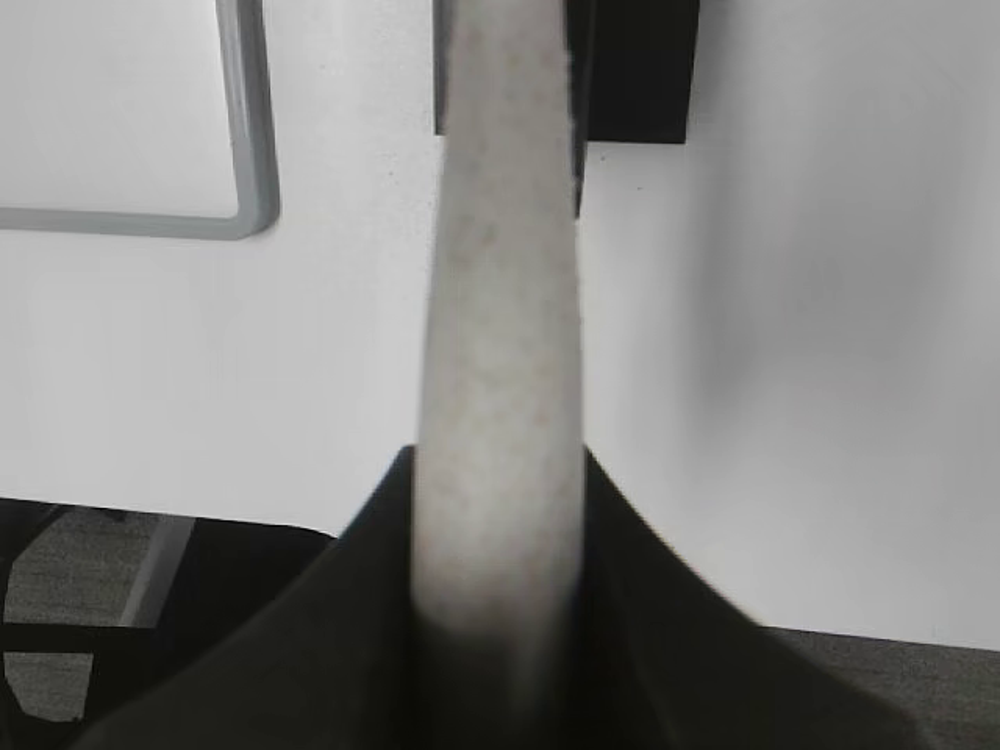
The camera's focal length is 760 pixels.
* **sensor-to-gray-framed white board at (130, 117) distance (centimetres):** 25.0
